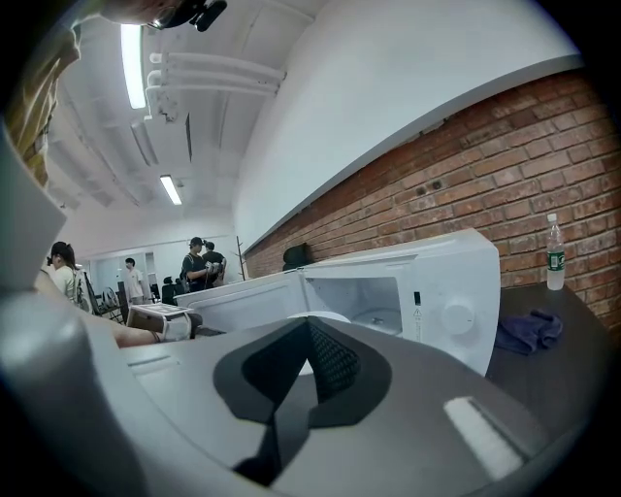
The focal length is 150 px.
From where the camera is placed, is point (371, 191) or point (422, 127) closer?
point (422, 127)

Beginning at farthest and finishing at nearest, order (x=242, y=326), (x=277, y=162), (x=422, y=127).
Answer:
(x=277, y=162), (x=422, y=127), (x=242, y=326)

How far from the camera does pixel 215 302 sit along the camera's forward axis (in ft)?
1.08

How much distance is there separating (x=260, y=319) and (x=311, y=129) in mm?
1075

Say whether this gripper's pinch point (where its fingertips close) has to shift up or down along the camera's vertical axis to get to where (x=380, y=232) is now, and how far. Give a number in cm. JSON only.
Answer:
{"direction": "up", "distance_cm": 12.8}

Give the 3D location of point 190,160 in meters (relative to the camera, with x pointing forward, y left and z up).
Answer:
(1.754, 1.930, 1.381)

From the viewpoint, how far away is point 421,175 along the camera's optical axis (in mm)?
502

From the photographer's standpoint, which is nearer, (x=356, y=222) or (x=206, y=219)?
(x=356, y=222)

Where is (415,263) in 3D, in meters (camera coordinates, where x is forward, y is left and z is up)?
(0.161, -0.131, -0.021)

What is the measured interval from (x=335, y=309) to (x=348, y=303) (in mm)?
72

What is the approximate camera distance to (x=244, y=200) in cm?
262.5

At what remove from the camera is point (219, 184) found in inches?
123.23

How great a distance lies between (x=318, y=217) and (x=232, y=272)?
3701 millimetres

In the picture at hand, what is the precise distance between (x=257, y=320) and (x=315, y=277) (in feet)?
0.68

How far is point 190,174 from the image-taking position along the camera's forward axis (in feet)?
7.90

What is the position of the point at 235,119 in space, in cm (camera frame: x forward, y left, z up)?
(158.9, 110.0, 184.1)

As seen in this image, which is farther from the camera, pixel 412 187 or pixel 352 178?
pixel 352 178

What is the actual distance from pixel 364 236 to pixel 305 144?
743 millimetres

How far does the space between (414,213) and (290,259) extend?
3.456 feet

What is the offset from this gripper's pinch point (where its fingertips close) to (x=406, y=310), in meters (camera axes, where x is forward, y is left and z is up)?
(0.097, -0.161, -0.050)

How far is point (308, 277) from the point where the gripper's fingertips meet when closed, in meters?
0.32

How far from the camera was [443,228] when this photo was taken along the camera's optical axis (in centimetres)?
47.1

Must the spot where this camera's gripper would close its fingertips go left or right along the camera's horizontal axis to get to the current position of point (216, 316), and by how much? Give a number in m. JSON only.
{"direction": "left", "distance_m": 0.239}

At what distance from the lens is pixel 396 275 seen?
0.21m

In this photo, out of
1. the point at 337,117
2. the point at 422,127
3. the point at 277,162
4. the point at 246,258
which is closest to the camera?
the point at 422,127

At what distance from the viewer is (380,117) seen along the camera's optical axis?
0.46 metres

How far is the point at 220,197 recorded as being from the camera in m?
3.70
